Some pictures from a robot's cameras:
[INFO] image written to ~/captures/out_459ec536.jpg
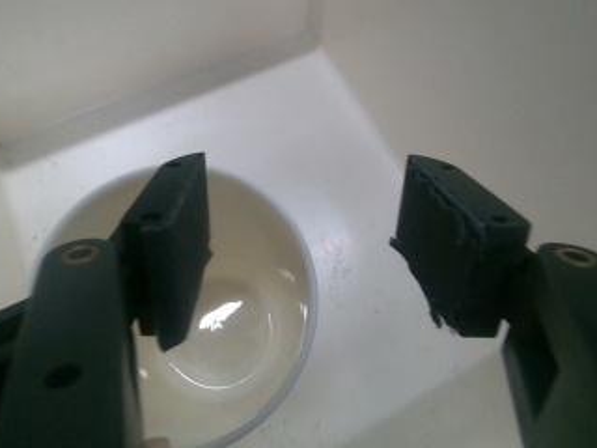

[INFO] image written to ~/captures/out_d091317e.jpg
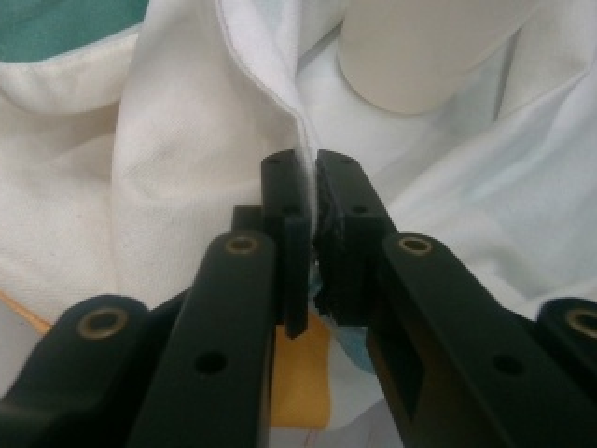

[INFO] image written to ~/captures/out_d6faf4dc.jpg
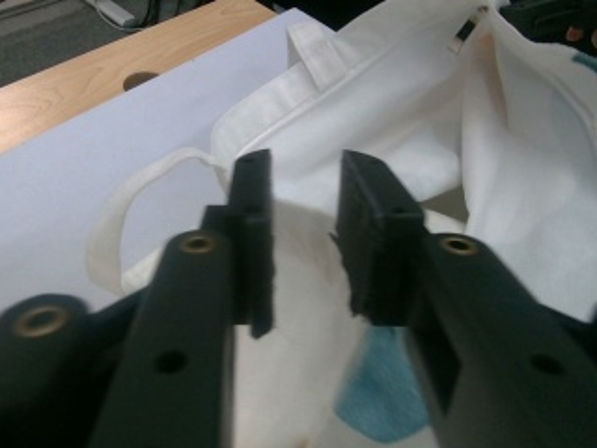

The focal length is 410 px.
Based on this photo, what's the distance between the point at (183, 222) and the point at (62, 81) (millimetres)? 232 mm
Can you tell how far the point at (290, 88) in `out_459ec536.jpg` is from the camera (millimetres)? 246 mm
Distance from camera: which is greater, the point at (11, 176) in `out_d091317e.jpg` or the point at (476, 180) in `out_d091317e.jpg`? the point at (476, 180) in `out_d091317e.jpg`
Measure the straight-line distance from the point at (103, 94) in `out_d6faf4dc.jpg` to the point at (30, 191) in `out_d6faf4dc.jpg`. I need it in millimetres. 151 mm
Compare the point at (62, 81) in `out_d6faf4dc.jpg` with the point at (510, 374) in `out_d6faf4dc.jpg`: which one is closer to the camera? the point at (510, 374) in `out_d6faf4dc.jpg`
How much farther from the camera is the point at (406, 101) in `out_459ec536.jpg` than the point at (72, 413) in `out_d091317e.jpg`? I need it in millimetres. 159 mm
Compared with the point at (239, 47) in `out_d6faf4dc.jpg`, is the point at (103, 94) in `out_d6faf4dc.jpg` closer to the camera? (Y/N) Y
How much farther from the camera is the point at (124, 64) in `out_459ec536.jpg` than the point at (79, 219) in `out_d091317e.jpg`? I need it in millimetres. 82 mm
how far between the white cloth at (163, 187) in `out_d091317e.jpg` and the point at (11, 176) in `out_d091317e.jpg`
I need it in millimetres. 54 mm
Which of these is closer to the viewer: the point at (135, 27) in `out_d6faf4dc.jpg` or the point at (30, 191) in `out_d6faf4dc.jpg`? the point at (30, 191) in `out_d6faf4dc.jpg`
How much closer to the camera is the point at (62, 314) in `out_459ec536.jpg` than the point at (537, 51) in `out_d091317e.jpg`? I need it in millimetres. 144 mm
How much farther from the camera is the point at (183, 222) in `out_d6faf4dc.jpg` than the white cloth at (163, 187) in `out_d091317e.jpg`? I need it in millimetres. 188 mm
